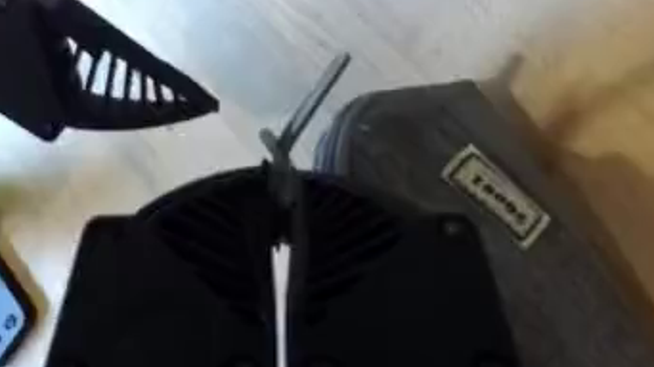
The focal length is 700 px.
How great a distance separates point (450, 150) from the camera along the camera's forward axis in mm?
242

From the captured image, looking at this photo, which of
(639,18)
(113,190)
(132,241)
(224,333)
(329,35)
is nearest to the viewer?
(224,333)

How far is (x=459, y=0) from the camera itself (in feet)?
0.987

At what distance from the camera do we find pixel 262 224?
0.155 m

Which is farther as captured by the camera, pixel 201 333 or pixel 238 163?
pixel 238 163

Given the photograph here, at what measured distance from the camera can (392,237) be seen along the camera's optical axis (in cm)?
14.4

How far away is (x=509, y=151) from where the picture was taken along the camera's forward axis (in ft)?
0.860

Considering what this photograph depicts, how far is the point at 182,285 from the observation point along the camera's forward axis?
132 millimetres

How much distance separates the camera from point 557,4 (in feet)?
0.929

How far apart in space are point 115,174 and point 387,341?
318mm

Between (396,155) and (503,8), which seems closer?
(396,155)

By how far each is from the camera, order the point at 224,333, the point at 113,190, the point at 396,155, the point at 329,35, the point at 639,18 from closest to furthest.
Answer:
the point at 224,333 < the point at 396,155 < the point at 639,18 < the point at 329,35 < the point at 113,190

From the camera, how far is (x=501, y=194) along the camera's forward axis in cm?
24.2

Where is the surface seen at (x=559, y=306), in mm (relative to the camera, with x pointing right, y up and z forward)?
(74, -39, 235)

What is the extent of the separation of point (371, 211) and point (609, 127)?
163mm

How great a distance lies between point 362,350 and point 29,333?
0.410m

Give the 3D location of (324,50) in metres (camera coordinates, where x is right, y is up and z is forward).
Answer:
(-0.002, 0.064, 0.334)

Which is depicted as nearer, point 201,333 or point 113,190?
point 201,333

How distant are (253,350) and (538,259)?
144 mm

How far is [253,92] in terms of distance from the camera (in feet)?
1.167

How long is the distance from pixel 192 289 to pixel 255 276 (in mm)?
15

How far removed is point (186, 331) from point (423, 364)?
0.133ft

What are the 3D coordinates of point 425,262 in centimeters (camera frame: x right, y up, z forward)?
(1.9, -1.5, 13.7)
